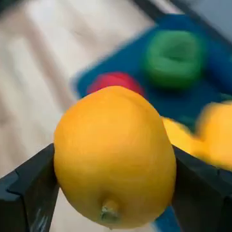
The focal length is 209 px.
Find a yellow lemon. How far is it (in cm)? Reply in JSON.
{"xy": [113, 164], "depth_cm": 6.6}
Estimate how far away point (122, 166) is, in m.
0.065
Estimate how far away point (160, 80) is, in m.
0.288
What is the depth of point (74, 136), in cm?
7.2
